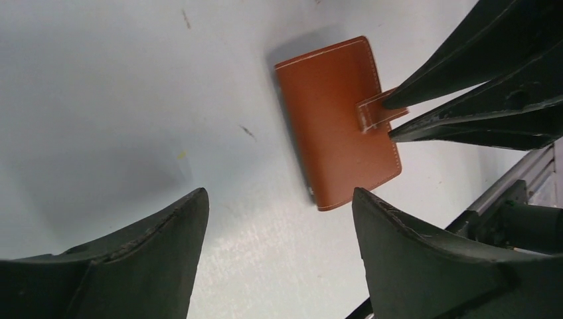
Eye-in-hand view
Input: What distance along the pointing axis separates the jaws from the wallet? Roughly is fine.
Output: 61 millimeters
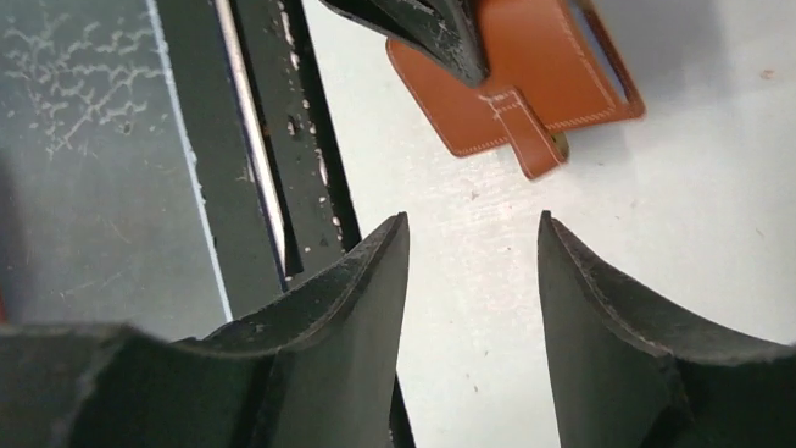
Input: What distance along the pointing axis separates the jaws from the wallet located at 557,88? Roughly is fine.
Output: 81 millimeters
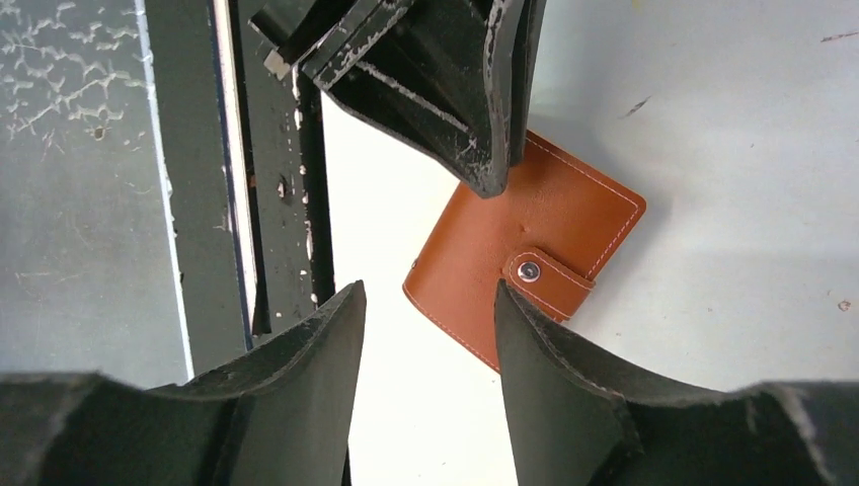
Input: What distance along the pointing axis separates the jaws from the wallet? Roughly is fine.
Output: 44 millimeters
